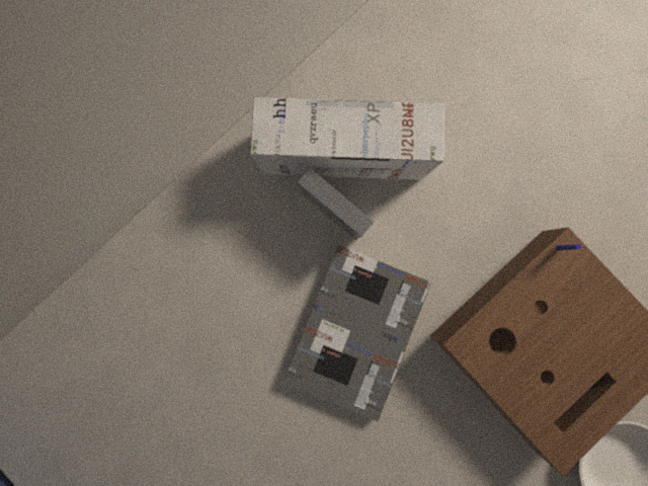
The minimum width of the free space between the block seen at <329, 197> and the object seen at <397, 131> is 0.7 cm.
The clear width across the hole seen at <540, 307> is 1.6 cm.
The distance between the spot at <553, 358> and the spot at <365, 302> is 20.7 cm.
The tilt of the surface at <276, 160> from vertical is 1 degree.
